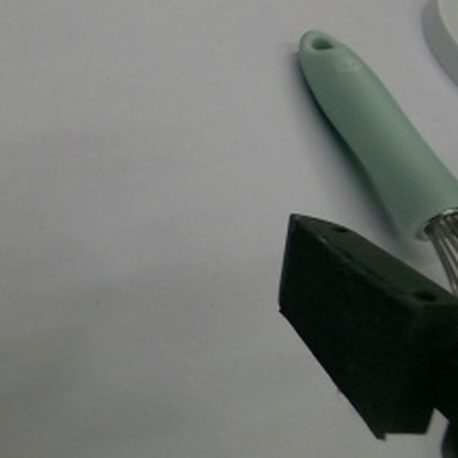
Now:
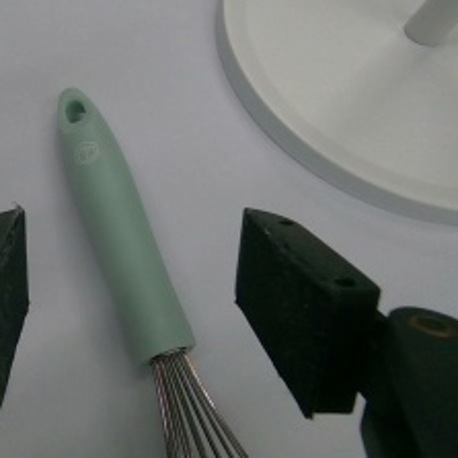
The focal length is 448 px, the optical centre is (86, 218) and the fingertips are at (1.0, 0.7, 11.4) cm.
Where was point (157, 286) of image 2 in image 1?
[425, 162]
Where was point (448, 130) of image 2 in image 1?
out of view
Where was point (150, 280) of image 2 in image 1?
[418, 157]
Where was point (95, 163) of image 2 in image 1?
[355, 73]
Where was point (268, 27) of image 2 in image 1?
out of view
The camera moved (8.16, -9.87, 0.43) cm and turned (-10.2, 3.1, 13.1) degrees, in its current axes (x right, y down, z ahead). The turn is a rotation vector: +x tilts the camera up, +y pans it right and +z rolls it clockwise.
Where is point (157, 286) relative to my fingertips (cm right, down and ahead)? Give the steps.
Match in image 1: (425, 162)
Lens distortion: small
Without the rotation = (425, 162) rotated by (10.2, -3.1, -13.1) degrees = (375, 7)
Parallax in y = 7 - 286 = -279 px
Pixels from centre = 7 - 218 = -211 px
Depth = (focal length * move down - pixels from centre * move ahead) / parallax = (448 * (-9.87) - (-211) * 0.43) / (-279) = (-4421.76 - (-90.73)) / (-279) = -4331.03 / (-279) = 15.5 cm
Right of the camera = (x - centre x) * depth / focal length = (157 - 86) * 15.5 / 448 = 2.5 cm
Down from the camera = (y - centre y) * depth / focal length = (286 - 218) * 15.5 / 448 = 2.4 cm
Offset = (right, down, depth) - fingertips = (2.5, 2.4, 15.5) - (1.0, 0.7, 11.4) = (1.5, 1.7, 4.1) cm
If I closed now, would that point be between the fingertips? no
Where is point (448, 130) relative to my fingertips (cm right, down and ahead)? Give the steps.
Match in image 1: out of view, so can't triangulate
Depth ~ 21.0 cm
Right of the camera ~ 17.2 cm
Down from the camera ~ -4.2 cm
Offset = (right, down, depth) - fingertips = (17.2, -4.2, 21.0) - (1.0, 0.7, 11.4) = (16.2, -4.9, 9.6) cm
If I closed now, would that point be between the fingertips? no
